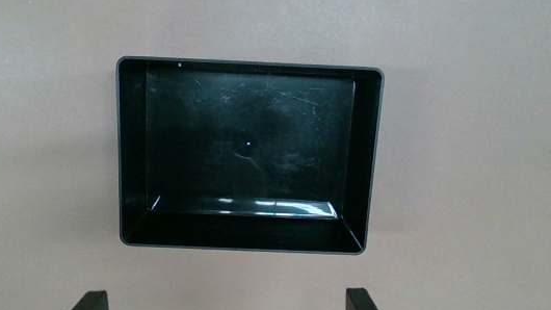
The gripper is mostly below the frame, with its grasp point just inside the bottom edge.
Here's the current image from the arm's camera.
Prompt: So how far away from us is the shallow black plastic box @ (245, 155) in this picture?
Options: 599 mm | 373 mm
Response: 599 mm

